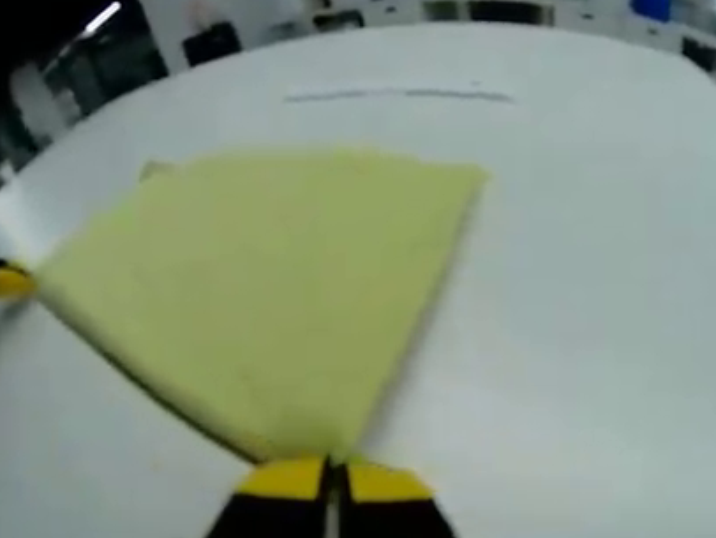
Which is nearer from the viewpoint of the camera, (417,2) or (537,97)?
(537,97)

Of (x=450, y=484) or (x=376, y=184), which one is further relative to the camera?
(x=376, y=184)

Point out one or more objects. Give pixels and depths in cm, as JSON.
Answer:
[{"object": "garment", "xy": [265, 270], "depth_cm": 20.6}]

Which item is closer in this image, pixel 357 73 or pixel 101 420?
pixel 101 420

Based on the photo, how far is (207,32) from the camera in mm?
2152

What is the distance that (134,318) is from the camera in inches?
7.83

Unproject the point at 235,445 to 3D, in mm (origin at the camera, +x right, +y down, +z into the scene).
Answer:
(-49, 72, 133)

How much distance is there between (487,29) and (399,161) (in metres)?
0.659

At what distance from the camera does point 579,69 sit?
39.9 cm

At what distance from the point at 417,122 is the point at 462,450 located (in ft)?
0.930

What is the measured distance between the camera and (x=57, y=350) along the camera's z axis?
20.1 cm

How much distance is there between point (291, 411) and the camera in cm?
13.0

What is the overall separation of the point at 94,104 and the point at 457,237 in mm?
5906

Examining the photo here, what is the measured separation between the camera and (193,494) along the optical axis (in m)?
0.121

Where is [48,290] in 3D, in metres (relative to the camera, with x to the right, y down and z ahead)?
(-0.284, 0.017, 0.255)

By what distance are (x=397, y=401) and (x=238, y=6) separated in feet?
10.175

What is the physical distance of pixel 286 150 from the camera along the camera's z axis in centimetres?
32.1

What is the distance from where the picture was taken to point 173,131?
0.493m
